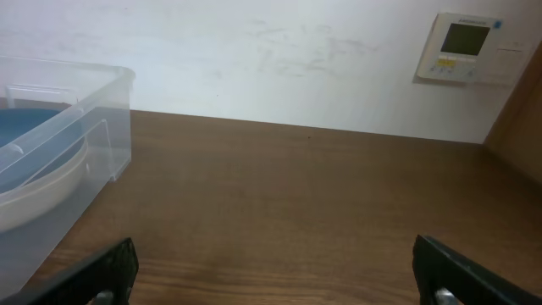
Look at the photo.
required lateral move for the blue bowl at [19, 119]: left
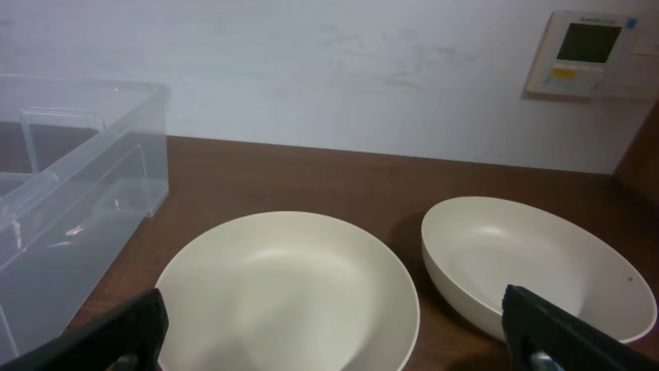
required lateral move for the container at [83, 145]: left
